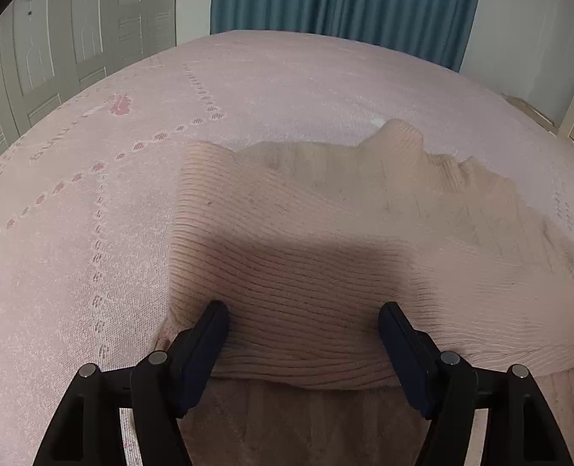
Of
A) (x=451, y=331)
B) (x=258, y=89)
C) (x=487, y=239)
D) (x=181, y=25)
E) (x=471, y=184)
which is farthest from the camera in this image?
(x=181, y=25)

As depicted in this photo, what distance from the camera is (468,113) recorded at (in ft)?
1.397

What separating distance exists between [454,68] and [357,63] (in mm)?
1549

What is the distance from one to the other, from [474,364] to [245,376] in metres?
0.111

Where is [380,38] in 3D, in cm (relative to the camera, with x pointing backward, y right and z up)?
(-139.7, 63.0, 138.7)

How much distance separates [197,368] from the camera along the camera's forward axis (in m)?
0.075

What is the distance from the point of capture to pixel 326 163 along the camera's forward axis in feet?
0.630

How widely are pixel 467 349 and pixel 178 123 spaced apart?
0.322m

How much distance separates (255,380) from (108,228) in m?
0.143

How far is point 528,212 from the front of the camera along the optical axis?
0.581 feet

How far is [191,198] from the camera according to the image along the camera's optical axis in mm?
131

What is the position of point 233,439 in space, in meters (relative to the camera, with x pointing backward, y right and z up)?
(-0.081, -0.023, -0.084)

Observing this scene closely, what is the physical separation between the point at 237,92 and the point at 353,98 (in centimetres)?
16.9

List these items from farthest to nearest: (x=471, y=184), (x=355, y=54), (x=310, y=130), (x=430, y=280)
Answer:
(x=355, y=54) > (x=310, y=130) > (x=471, y=184) > (x=430, y=280)

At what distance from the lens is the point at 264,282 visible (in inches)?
4.76

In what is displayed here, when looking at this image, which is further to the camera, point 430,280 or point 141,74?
point 141,74

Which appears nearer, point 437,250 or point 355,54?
point 437,250

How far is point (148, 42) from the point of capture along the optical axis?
4.465ft

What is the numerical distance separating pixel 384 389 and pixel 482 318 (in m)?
0.072

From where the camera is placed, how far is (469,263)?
13.8 centimetres

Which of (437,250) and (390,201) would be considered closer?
(437,250)

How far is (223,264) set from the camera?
120 millimetres

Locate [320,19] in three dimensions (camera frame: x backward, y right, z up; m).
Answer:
(-1.368, 0.200, 1.489)
